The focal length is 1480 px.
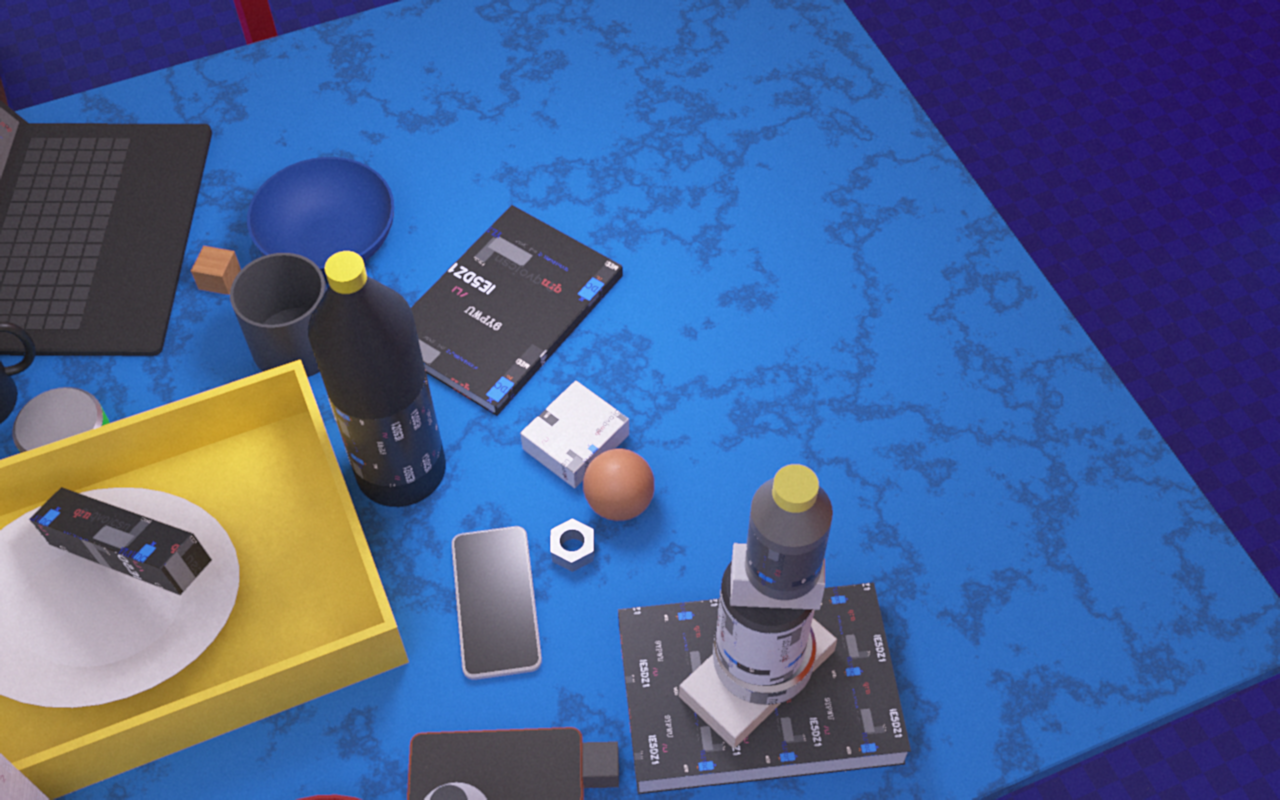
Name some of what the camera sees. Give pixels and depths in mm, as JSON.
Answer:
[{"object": "bottle", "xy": [788, 534], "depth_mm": 999}, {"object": "book", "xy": [795, 734], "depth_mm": 1240}]

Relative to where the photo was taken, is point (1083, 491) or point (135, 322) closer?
point (1083, 491)

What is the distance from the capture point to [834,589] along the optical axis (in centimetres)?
131.4

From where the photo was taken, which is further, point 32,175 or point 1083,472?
point 32,175

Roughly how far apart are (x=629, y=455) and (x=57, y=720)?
0.552m

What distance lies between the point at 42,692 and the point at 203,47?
6.192ft

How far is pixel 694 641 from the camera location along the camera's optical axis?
4.223 ft

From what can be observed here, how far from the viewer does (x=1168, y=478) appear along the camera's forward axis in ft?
4.631

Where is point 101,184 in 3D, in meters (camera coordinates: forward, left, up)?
(1.610, 0.588, 0.235)

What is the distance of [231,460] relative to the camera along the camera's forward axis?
1427 millimetres

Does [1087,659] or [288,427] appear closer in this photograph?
[1087,659]

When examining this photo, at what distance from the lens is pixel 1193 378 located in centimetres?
240.5

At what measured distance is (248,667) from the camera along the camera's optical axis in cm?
130.9

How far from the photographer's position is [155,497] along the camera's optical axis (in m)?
1.389

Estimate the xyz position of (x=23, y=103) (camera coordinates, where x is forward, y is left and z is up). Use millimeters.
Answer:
(2764, 1155, 555)

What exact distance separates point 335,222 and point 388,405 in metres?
0.400

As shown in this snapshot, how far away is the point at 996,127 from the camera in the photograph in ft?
8.900

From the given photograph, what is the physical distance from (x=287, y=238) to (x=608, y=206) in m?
0.345
